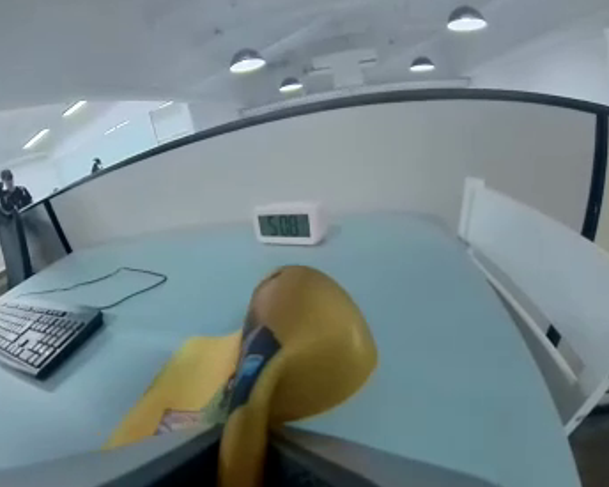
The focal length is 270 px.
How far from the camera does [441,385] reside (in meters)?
0.203

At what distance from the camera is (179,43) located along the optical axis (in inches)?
148.92

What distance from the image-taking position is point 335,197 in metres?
0.669

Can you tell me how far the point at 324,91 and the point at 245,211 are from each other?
6.482 m

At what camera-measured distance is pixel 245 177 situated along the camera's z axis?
68.4 centimetres

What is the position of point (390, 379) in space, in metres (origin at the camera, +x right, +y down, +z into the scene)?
(0.079, 0.115, 0.215)

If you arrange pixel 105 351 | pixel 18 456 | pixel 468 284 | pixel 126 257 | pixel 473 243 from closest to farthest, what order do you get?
pixel 18 456 < pixel 105 351 < pixel 468 284 < pixel 473 243 < pixel 126 257

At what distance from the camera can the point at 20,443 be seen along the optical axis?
12.0cm

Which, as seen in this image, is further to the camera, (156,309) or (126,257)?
(126,257)

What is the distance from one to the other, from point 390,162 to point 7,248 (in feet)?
5.060

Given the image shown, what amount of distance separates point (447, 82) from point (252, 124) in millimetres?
7211

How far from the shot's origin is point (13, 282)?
769 millimetres

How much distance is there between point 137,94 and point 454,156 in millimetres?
4390

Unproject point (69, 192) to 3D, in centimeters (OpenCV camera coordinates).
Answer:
(-87.8, -23.9, 77.9)

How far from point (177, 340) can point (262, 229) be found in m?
0.300

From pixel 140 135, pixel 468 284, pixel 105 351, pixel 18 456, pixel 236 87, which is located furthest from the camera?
pixel 236 87

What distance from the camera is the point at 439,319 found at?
283mm

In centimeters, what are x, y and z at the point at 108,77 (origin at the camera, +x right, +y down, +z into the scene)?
(-245.7, -240.2, 276.3)

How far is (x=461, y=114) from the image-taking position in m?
0.556

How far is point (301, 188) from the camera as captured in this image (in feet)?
2.208

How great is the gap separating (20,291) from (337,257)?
0.912 meters

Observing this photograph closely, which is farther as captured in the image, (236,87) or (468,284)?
(236,87)
